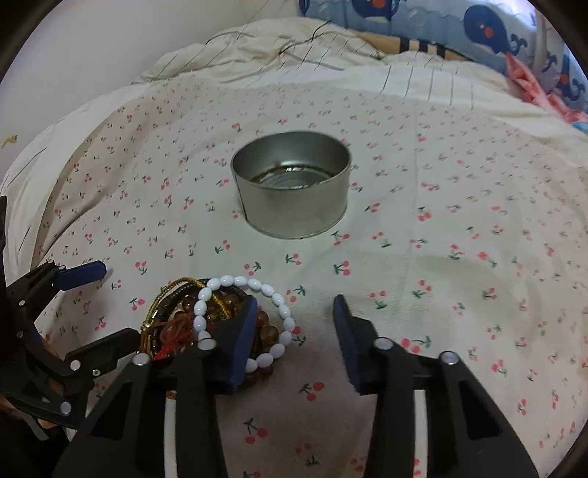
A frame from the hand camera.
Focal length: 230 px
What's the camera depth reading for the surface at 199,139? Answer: I'd estimate 0.297 m.
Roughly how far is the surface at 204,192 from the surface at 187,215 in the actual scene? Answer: They're about 0.032 m apart.
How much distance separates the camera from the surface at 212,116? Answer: Close to 0.347 m.
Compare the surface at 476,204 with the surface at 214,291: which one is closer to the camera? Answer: The surface at 214,291 is closer to the camera.
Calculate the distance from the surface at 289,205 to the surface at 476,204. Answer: Best guess: 0.179 m.
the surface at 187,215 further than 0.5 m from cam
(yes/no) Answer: no
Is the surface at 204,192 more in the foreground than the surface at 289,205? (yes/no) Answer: no
